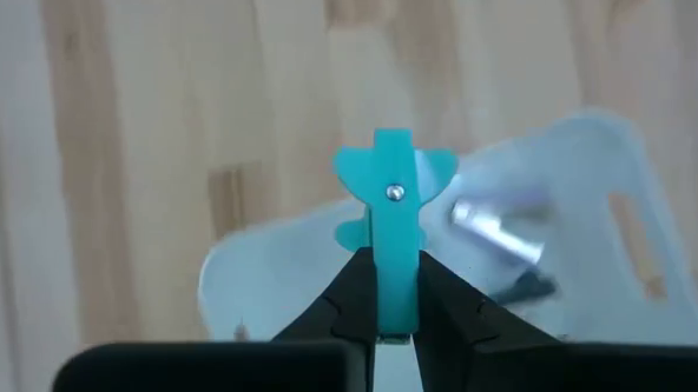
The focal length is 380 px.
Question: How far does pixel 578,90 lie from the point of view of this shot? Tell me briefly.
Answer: Depth: 24.7 centimetres.

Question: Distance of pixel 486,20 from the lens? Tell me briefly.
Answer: Close to 25.1 centimetres.

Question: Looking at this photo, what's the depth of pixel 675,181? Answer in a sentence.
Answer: It's 24.3 centimetres away.

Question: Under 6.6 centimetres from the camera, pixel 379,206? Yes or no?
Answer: No.

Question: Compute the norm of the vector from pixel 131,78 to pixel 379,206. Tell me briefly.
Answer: About 22.4 centimetres.

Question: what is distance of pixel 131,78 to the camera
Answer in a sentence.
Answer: I'd estimate 24.8 centimetres.

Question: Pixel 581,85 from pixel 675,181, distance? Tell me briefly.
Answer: About 8.7 centimetres.

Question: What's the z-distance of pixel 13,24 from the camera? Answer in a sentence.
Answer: It's roughly 25.0 centimetres from the lens.

